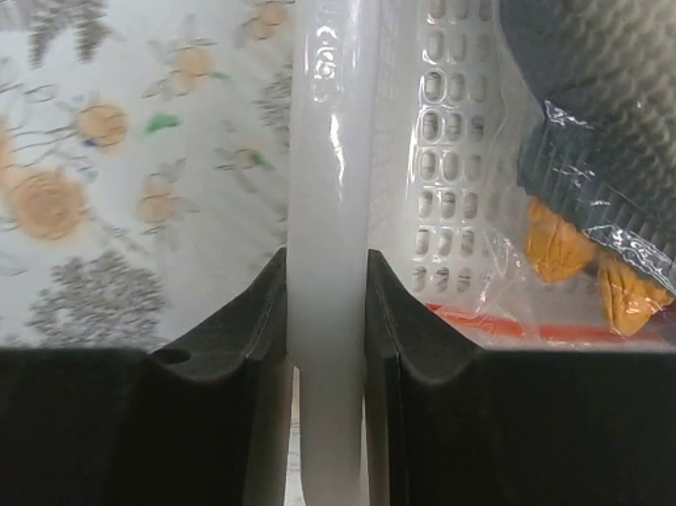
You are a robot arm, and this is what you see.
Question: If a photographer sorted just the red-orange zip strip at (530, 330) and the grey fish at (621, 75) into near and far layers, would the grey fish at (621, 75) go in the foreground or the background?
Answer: the foreground

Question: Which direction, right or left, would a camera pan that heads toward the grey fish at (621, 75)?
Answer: right

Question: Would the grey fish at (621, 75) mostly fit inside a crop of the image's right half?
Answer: yes

